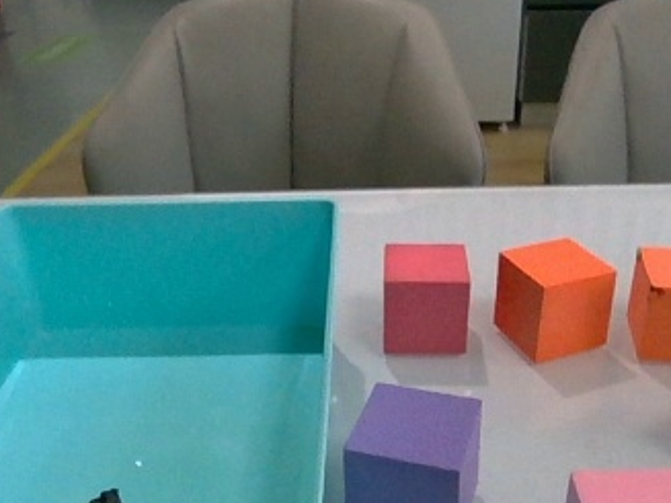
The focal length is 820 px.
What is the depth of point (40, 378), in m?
0.560
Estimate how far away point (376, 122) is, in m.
1.003
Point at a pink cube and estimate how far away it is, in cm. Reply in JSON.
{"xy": [427, 278], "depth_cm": 55.6}
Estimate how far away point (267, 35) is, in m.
1.011
